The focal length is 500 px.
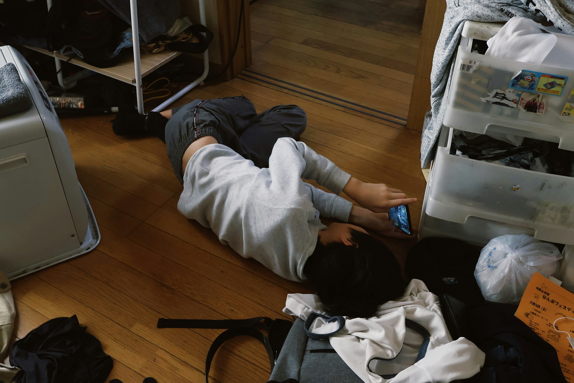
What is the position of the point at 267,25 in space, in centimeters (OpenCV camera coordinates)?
(-10, -87, 261)

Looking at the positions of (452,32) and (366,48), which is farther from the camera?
(366,48)

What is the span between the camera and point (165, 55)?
1.91 meters

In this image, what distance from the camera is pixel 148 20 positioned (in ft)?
5.97

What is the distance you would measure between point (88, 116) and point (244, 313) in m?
1.11

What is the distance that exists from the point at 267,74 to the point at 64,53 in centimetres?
82

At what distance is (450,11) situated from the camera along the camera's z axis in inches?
49.8

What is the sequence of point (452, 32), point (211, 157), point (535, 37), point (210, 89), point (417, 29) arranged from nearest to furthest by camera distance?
point (535, 37) < point (452, 32) < point (211, 157) < point (210, 89) < point (417, 29)

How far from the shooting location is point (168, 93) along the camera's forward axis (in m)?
2.06

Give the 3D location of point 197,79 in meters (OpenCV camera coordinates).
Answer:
(-0.38, -0.47, 2.12)

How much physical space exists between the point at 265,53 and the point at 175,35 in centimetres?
54

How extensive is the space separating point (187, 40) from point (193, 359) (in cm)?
127

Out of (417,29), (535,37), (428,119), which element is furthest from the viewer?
(417,29)

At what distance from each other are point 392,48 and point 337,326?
1691mm

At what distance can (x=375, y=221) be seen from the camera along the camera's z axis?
1478mm

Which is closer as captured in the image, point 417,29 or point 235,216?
point 235,216

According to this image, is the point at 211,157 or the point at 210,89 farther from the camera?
the point at 210,89

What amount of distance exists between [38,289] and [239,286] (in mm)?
531

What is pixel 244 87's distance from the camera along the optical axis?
6.99 ft

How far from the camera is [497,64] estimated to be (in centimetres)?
104

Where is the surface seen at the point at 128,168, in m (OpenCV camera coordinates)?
(-0.54, -0.08, 1.72)

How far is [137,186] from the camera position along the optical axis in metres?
1.65

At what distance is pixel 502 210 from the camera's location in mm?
1246
